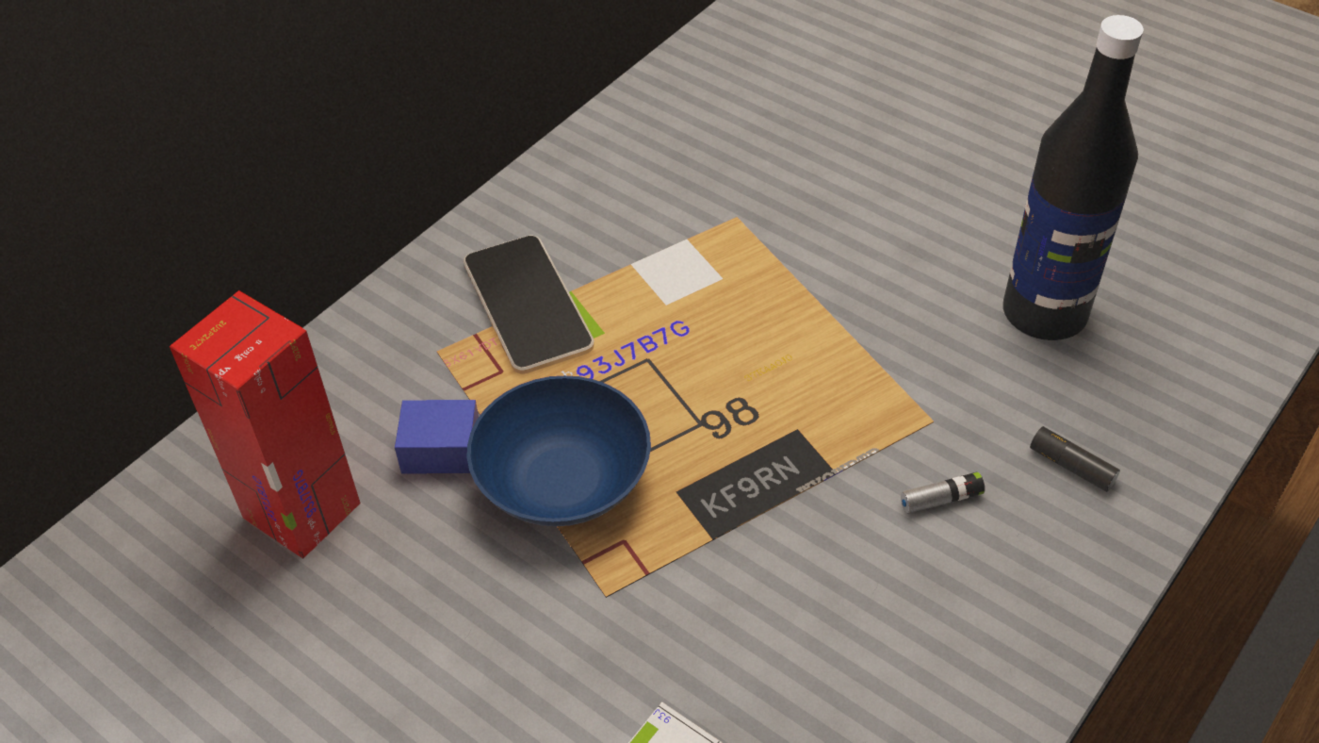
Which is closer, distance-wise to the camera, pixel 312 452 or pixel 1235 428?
pixel 312 452

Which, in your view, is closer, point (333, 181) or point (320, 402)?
point (320, 402)

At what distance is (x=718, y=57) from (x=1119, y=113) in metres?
0.540

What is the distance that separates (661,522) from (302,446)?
0.932 feet

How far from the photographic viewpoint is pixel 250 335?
977 millimetres

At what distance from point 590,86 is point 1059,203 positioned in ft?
2.892

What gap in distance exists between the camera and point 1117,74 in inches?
41.22

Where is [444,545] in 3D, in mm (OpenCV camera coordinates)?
(-170, 137, 1109)

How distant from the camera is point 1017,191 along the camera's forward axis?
4.471 feet

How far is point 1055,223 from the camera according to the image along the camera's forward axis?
1140 mm

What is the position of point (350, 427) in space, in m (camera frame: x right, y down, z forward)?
(-0.261, 0.047, 1.189)

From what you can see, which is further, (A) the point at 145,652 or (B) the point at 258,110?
(B) the point at 258,110

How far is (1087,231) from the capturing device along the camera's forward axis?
113.7 cm

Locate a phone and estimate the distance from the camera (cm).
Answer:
[528,305], 126.4 cm

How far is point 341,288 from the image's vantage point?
164.3 centimetres

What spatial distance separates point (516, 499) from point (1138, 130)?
2.458 ft

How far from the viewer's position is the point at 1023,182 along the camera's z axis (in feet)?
4.499

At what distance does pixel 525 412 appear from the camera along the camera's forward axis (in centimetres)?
116.2
